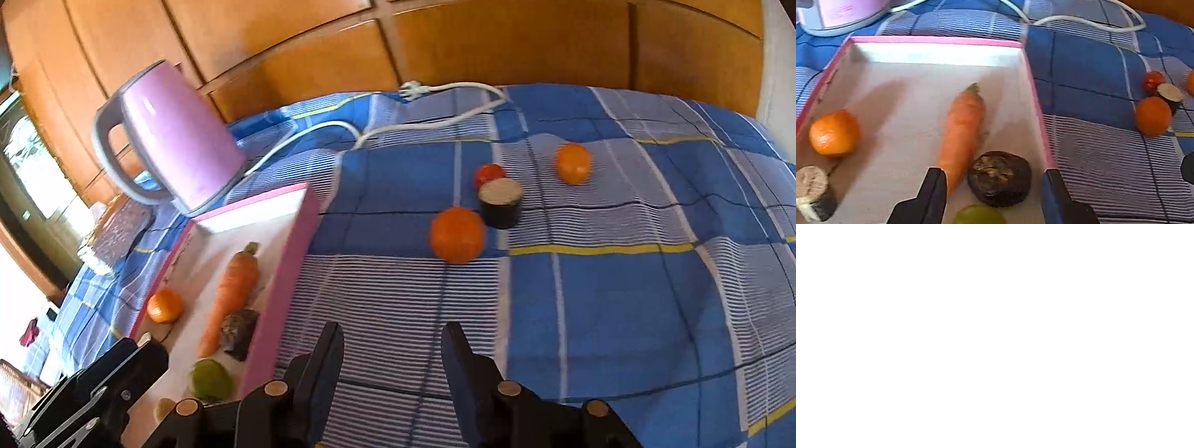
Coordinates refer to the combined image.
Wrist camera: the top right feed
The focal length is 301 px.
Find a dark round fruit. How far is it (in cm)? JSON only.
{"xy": [1000, 178], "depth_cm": 18.5}
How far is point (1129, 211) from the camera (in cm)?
19.7
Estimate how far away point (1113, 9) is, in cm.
44.4
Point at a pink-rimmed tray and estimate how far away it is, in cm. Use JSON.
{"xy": [941, 41], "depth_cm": 29.8}
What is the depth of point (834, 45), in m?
0.33
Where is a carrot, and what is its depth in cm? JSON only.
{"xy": [963, 133], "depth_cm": 21.0}
